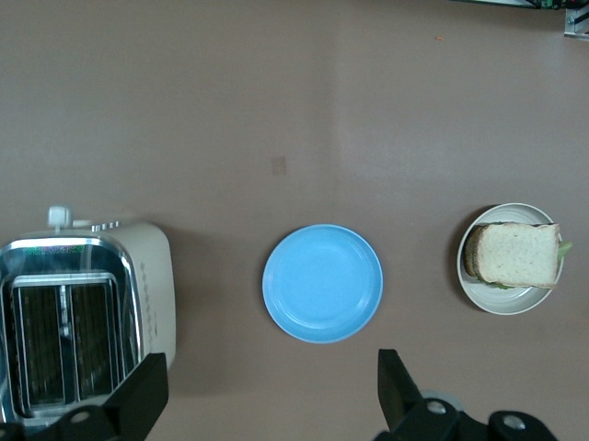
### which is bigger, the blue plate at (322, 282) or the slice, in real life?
The blue plate

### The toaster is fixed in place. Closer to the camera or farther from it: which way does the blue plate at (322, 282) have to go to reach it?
Closer

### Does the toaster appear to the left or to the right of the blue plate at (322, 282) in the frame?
Left

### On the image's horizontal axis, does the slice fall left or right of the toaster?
Right

